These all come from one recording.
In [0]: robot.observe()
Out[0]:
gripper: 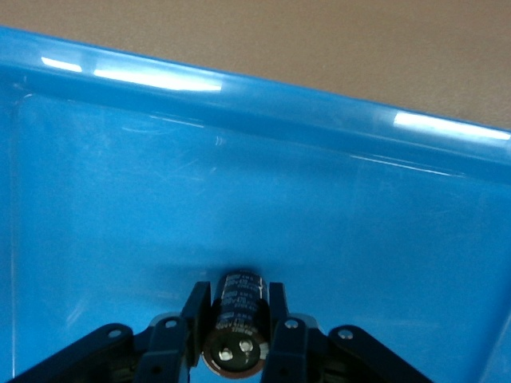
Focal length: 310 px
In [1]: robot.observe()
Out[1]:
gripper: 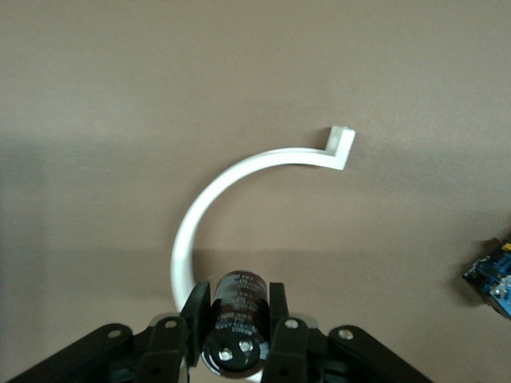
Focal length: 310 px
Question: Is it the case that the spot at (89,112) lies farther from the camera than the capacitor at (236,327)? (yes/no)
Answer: yes

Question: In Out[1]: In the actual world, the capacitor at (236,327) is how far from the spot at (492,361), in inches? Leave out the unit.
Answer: 9.3

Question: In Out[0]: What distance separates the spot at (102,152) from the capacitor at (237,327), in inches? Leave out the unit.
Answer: 4.2

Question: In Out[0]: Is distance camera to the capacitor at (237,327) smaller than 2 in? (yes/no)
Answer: no

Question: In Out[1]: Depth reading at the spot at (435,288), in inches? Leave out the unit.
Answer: 9.0

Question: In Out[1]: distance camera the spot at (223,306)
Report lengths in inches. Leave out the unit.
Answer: 5.4

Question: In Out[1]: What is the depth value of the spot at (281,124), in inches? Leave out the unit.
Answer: 8.1

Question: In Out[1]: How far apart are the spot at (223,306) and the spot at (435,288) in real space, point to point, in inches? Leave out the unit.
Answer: 6.8

